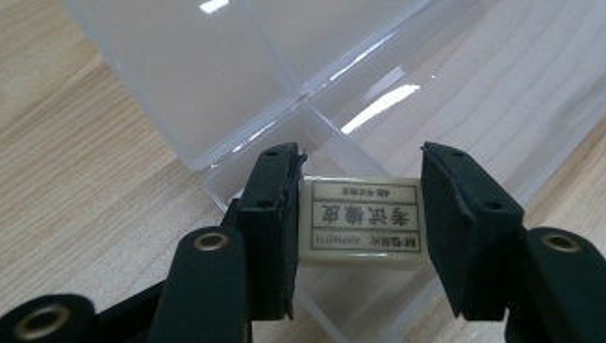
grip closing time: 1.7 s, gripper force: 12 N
Length of the straight line joining the surface at <377, 277> and the box tray at <519, 71>? Tell me briefly.
~10.4 centimetres
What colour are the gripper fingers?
Black
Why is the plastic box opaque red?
It isn't; it's clear and see-through.
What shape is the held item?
A rectangular block
Which of the surface at <553, 39> and the cream eraser at <360, 230> is the camera farther from? Tell me briefly.
Looks like the surface at <553, 39>.
Which is closer to where the photo was taken from, the surface at <208, 284> or the box tray at <519, 71>? Answer in a sentence.
That would be the surface at <208, 284>.
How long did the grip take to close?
The grip took 1.7 s to close.
